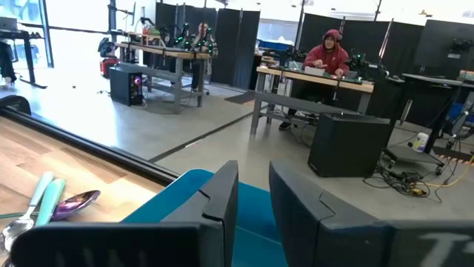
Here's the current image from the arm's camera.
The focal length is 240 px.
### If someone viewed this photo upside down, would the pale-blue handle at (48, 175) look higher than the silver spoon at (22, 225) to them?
no

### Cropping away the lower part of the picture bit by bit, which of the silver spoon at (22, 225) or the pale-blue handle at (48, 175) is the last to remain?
the pale-blue handle

